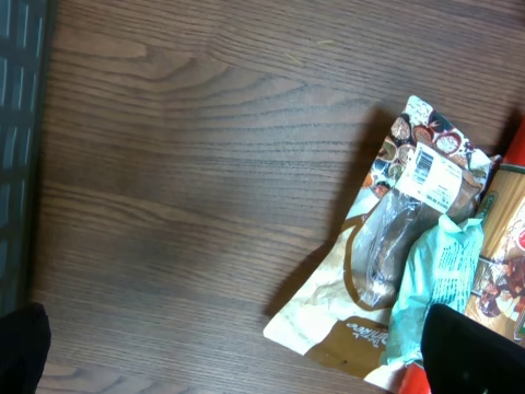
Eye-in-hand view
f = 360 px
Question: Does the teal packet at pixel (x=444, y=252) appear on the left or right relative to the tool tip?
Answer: right

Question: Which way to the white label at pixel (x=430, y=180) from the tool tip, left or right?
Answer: right

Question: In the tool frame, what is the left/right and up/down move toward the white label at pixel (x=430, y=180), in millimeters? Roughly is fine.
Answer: 151 millimeters right and 33 millimeters down

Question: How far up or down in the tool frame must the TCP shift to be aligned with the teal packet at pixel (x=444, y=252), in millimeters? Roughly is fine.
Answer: 79 millimeters down

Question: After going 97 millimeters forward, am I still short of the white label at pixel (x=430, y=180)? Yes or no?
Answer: yes

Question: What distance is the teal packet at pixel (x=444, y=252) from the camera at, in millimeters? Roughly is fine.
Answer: about 261 millimeters

